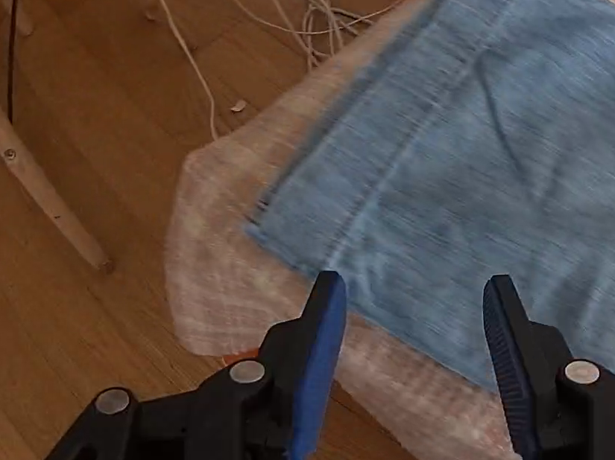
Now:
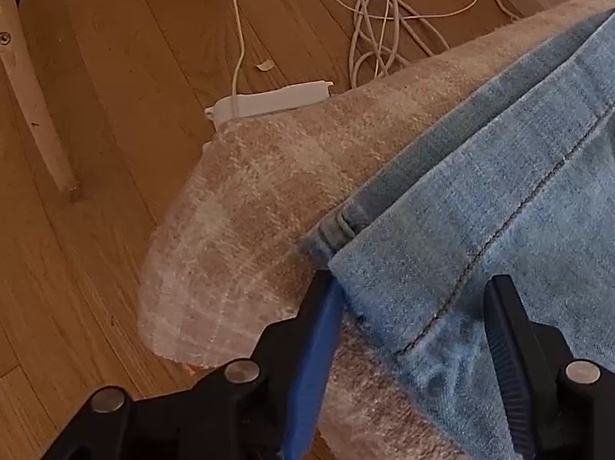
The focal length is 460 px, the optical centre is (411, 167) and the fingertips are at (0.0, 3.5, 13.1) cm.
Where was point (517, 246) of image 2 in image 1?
[403, 177]
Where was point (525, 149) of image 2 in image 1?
[396, 106]
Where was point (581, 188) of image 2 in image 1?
[453, 120]
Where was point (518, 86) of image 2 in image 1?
[387, 60]
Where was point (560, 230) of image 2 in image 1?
[439, 156]
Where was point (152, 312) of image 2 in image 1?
[180, 316]
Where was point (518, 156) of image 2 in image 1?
[390, 113]
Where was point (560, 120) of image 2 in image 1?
[424, 75]
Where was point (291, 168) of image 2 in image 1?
[235, 172]
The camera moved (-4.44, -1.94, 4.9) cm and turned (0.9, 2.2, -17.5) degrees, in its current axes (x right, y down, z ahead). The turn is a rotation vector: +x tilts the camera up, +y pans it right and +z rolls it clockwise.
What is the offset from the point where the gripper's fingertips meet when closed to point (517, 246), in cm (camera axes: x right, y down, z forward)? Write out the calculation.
Same point in image 1: (403, 177)
Lens distortion: small
Without the rotation = (403, 177) rotated by (-0.9, -2.2, 17.5) degrees = (382, 179)
Shift in x = 382 - 517 = -135 px
Pixels from centre = 382 - 411 = -29 px
Depth = (focal length * move right - pixels from centre * move ahead) / shift = (460 * (-4.44) - (-29) * 4.9) / (-135) = (-2042.4 - (-142.1)) / (-135) = -1900.3 / (-135) = 14.1 cm
Right of the camera: about 3.4 cm
Down from the camera: about 2.5 cm
From the fingertips = (right, down, depth) - fingertips = (3.4, 2.5, 14.1) - (0.0, 3.5, 13.1) = (3.4, -1.0, 1.0) cm
Would the fingertips close on that exact spot? maybe
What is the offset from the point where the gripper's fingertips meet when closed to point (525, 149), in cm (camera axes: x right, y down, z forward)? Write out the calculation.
Same point in image 1: (396, 106)
Lens distortion: small
Without the rotation = (396, 106) rotated by (-0.9, -2.2, 17.5) degrees = (397, 109)
Shift in x = 397 - 525 = -128 px
Pixels from centre = 397 - 411 = -14 px
Depth = (focal length * move right - pixels from centre * move ahead) / shift = (460 * (-4.44) - (-14) * 4.9) / (-128) = (-2042.4 - (-68.6)) / (-128) = -1973.8 / (-128) = 15.4 cm
Right of the camera = (x - centre x) * depth / focal length = (525 - 411) * 15.4 / 460 = 3.8 cm
Down from the camera = (y - centre y) * depth / focal length = (149 - 167) * 15.4 / 460 = -0.6 cm
From the fingertips = (right, down, depth) - fingertips = (3.8, -0.6, 15.4) - (0.0, 3.5, 13.1) = (3.8, -4.1, 2.3) cm
Would the fingertips close on that exact spot? no
